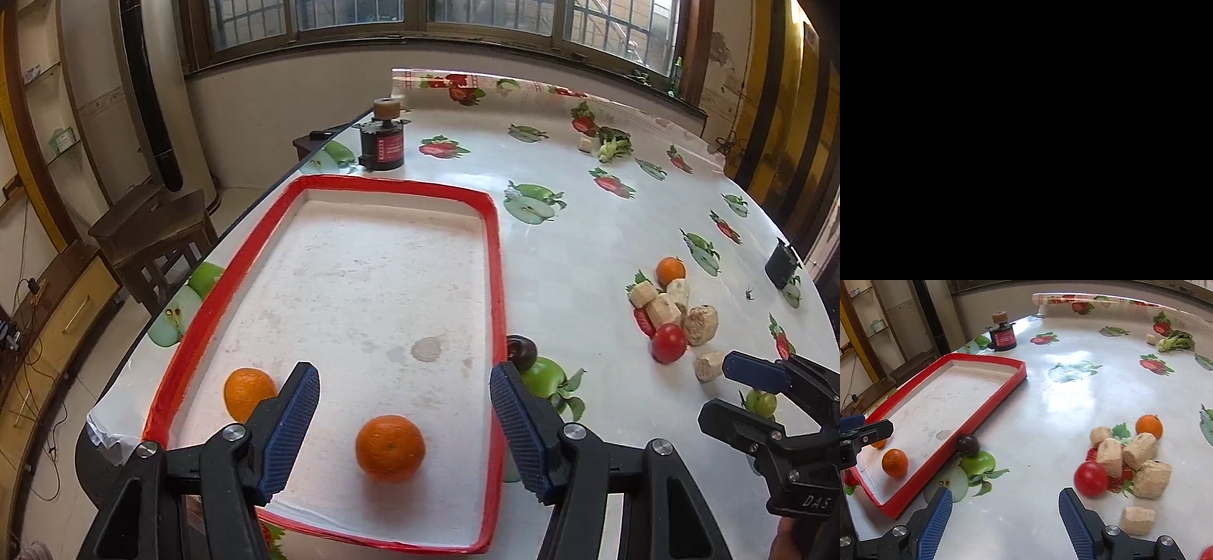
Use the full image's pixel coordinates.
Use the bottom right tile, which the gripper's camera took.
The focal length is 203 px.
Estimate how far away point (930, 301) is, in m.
1.469
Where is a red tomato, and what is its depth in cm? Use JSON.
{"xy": [1090, 478], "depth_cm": 15.8}
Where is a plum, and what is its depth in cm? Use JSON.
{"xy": [968, 444], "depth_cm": 22.4}
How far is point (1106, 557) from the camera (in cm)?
6.1
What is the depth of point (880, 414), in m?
0.327
